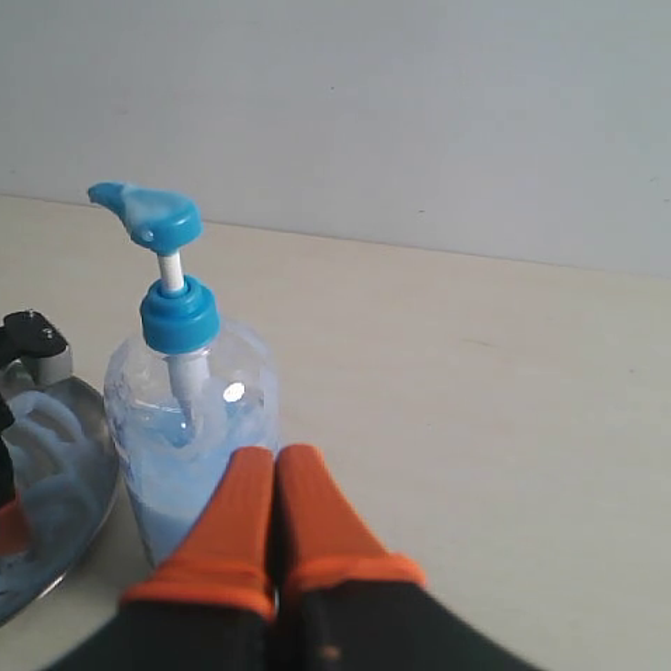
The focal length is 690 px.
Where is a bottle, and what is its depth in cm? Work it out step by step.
Location: (187, 434)
Opposite edges: (105, 381), (256, 337)
Size in pixels = sqrt((256 - 105)^2 + (381 - 337)^2) = 157 px
True size ≈ 7.8 cm
Distance from the camera = focal length * true size / size in pixels = 690 * 7.8 / 157 = 34.3 cm
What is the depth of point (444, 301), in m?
0.644
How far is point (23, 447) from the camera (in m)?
0.540
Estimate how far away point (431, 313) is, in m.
0.631
